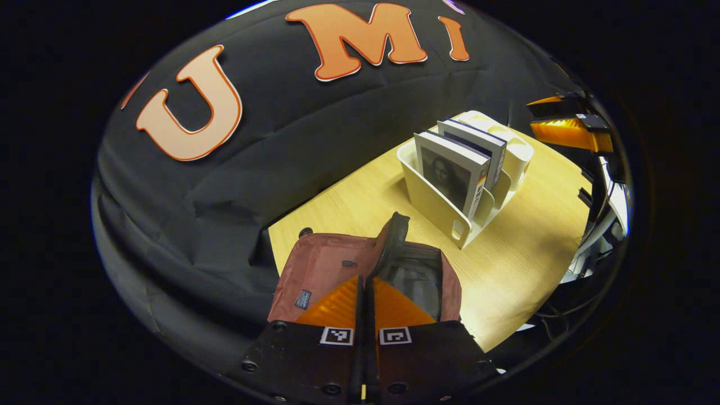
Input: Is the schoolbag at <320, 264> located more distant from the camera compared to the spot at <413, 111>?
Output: Nope
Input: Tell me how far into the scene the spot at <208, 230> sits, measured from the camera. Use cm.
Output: Around 44.5 centimeters
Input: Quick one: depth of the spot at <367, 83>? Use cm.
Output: Around 37.3 centimeters
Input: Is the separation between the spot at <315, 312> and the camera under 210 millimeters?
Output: Yep
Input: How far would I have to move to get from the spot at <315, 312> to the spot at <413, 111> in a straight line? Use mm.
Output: Around 667 millimeters
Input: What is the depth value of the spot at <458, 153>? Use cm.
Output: Around 25.4 centimeters
